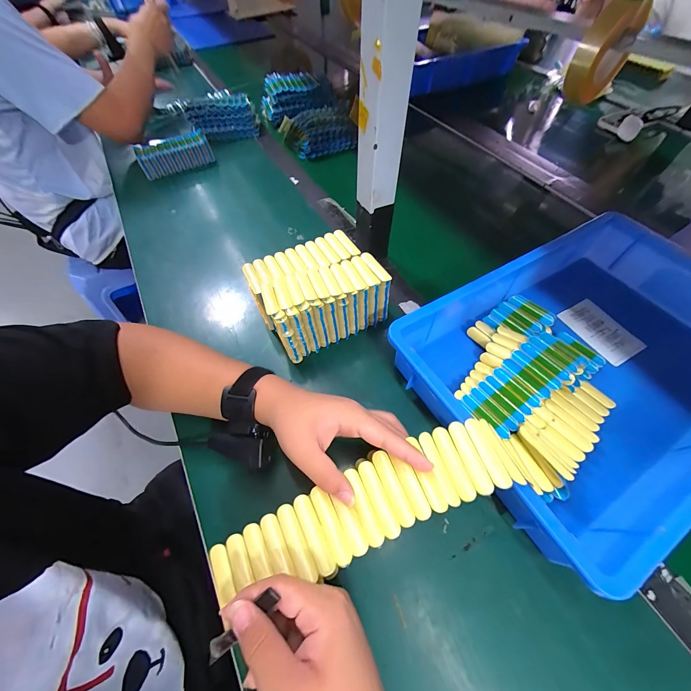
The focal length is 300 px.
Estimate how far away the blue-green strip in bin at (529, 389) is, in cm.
37.6
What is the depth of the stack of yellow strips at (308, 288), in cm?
42.4
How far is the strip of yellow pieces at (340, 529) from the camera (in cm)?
26.0
